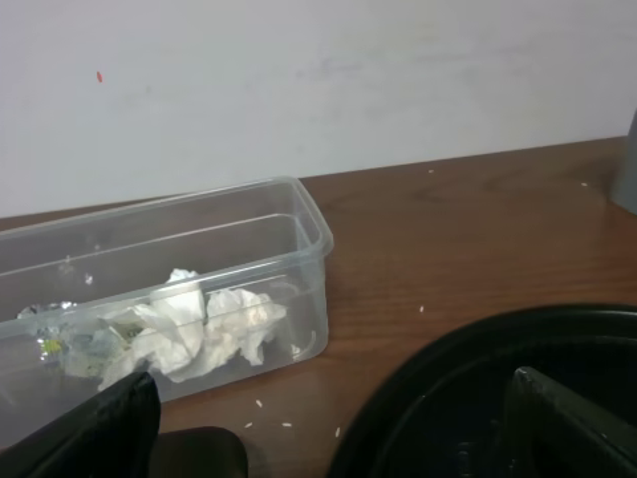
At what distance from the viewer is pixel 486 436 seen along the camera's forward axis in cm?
25.1

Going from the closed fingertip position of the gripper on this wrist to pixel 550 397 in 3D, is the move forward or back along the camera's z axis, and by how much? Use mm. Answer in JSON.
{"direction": "back", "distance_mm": 18}

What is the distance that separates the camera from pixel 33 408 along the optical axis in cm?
28.6

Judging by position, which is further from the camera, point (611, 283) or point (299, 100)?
point (299, 100)

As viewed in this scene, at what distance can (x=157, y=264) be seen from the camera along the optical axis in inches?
14.79

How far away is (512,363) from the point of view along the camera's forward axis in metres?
0.294

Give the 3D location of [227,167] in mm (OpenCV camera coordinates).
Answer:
(-120, -94, 579)

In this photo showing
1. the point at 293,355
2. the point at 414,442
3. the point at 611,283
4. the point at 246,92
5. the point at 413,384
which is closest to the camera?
the point at 414,442

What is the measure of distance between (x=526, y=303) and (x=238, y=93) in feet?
1.312

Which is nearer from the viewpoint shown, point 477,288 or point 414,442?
point 414,442

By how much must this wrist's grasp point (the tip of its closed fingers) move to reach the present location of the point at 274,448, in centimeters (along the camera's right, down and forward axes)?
(-3.0, 9.5, 17.0)

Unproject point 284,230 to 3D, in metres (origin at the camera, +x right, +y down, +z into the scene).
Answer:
(-0.029, -0.008, 0.383)

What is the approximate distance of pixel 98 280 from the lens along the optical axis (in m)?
0.369

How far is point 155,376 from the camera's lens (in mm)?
297

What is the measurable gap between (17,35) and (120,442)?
552mm

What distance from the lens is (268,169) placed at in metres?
0.586

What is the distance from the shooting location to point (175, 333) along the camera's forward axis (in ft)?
0.935

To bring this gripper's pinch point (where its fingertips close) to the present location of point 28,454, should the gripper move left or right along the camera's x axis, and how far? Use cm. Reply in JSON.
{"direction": "left", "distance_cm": 4.3}

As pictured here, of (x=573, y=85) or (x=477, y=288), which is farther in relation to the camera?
(x=573, y=85)

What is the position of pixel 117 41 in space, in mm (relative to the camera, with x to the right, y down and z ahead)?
(-225, -221, 489)

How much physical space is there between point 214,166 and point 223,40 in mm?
156

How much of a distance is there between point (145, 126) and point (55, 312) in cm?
34.2

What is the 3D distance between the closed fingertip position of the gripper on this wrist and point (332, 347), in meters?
0.243

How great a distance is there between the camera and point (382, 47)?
520 mm

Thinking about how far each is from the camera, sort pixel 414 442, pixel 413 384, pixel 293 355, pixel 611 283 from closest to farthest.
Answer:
pixel 414 442 → pixel 413 384 → pixel 293 355 → pixel 611 283

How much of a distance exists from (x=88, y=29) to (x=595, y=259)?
57.3cm

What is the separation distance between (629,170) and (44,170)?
68.2 cm
